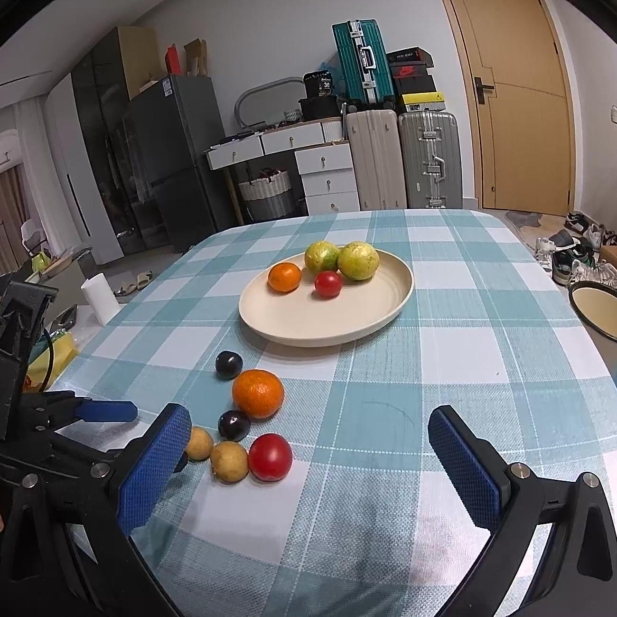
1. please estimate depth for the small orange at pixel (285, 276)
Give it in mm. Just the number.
350
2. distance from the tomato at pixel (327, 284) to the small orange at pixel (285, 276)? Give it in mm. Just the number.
59
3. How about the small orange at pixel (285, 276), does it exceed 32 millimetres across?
yes
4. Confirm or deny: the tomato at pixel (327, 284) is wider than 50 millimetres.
no
